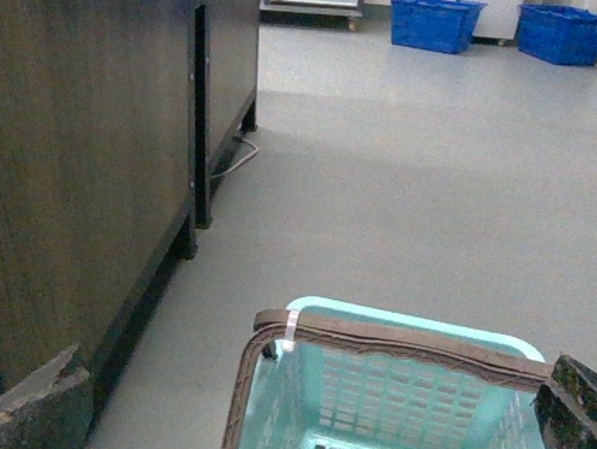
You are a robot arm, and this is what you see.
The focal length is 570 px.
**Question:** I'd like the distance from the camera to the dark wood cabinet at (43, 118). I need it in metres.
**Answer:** 0.476

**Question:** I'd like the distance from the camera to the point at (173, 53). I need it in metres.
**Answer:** 0.841

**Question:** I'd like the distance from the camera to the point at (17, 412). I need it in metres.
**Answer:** 0.075

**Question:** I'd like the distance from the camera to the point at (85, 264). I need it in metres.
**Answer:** 0.593

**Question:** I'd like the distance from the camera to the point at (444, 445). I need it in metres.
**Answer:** 0.687

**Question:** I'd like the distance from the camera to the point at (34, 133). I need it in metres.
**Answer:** 0.464

